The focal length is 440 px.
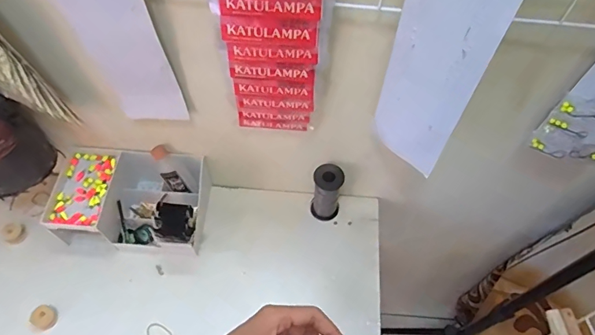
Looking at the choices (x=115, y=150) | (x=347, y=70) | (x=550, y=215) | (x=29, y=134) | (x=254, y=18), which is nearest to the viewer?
(x=254, y=18)

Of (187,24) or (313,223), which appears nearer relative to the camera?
(187,24)

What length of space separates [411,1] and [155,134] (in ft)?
1.463

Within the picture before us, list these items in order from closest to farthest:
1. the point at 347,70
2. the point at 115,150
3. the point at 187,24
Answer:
the point at 187,24
the point at 347,70
the point at 115,150

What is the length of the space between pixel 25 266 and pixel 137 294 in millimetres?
211

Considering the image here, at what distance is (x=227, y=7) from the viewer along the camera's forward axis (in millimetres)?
426

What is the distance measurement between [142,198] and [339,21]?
1.629ft

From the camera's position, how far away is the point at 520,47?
495 millimetres

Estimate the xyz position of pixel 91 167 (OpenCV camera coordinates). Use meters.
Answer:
(-0.345, 0.000, 0.733)

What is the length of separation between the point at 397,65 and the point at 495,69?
13.2 cm

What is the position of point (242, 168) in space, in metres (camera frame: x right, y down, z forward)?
(-0.098, 0.002, 0.781)

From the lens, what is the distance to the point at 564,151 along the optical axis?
574mm

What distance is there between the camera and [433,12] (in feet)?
1.330

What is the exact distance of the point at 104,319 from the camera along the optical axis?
71.1 centimetres

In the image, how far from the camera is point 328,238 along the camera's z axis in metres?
0.767

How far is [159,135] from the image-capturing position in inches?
27.43

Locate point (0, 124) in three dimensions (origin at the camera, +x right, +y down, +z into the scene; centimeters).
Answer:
(-41.5, -6.0, 61.0)

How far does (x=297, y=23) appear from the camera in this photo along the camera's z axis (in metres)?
0.437

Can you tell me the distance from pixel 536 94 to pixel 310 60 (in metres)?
0.283

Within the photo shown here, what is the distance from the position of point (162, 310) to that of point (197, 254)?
0.104 meters

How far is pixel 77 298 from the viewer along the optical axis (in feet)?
2.413

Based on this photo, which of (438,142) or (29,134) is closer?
(438,142)

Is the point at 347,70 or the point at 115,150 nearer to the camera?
the point at 347,70
